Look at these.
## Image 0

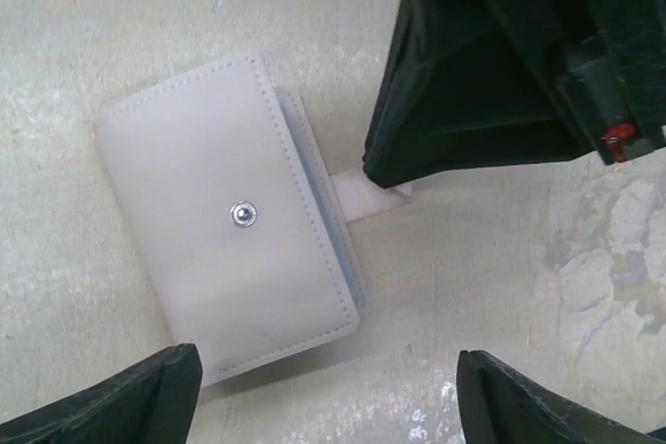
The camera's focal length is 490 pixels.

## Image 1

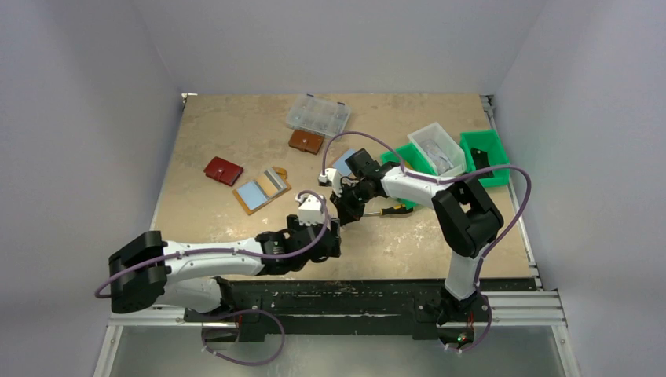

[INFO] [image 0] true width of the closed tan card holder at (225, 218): 8.3 centimeters
